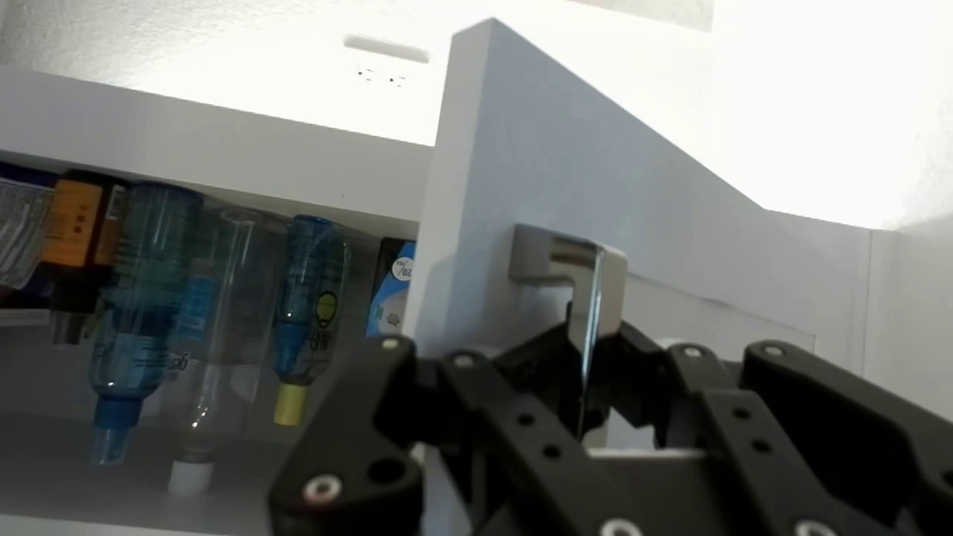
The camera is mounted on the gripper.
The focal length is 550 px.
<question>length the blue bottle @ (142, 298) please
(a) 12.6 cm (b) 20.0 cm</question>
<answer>b</answer>
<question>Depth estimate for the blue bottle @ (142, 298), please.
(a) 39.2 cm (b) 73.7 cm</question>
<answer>a</answer>
